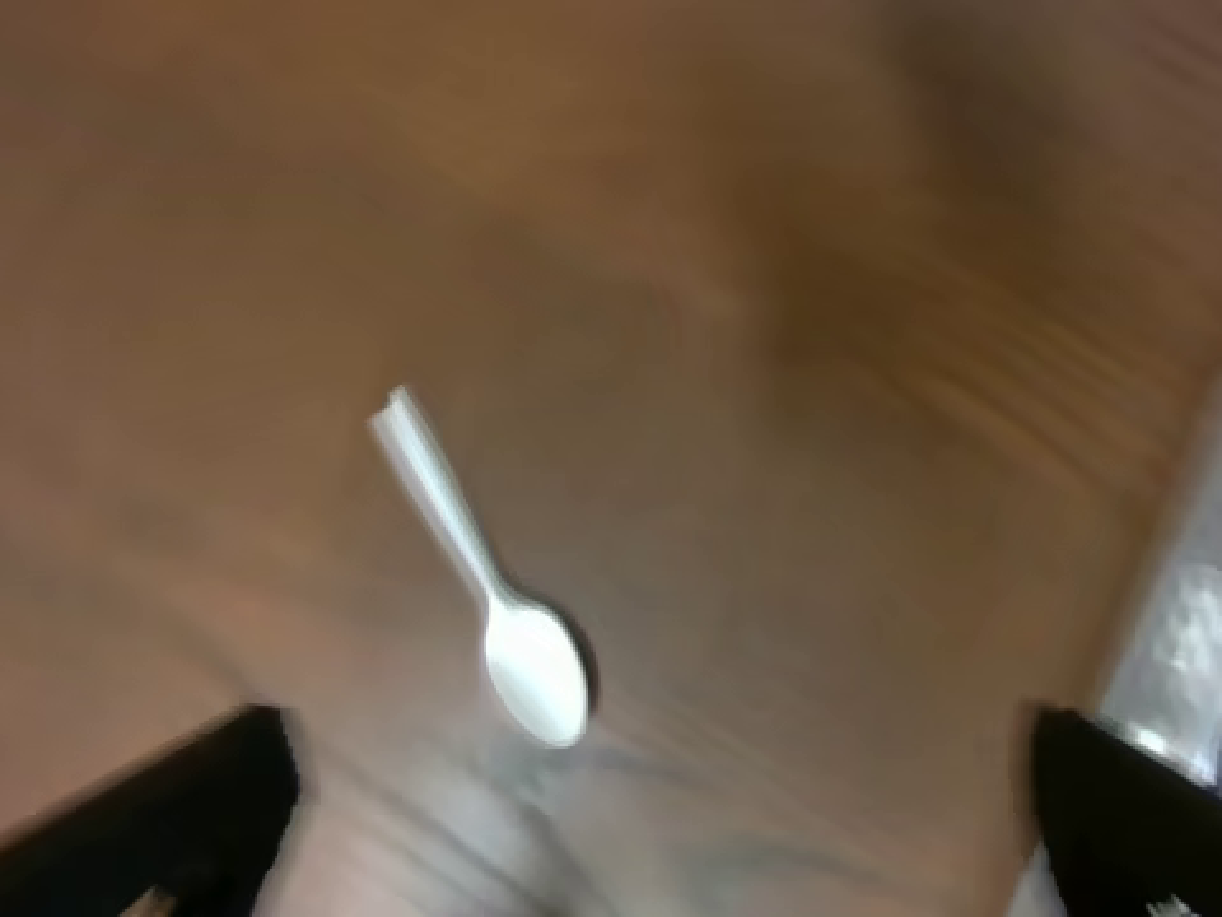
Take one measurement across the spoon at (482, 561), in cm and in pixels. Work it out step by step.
Real size ≈ 17.3 cm
Edge pixels: (397, 391), (572, 742)
Size in the image = √((572 − 397)² + (742 − 391)²) = 392 px
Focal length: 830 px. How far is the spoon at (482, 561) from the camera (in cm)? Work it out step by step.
Distance = focal length × real size ÷ size in the image = 830 × 17.3 ÷ 392 = 36.6 cm
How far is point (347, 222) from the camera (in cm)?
38.2
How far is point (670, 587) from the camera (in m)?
0.360
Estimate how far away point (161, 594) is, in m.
0.370
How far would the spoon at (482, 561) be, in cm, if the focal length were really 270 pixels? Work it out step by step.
Distance = focal length × real size ÷ size in the image = 270 × 17.3 ÷ 392 = 11.9 cm
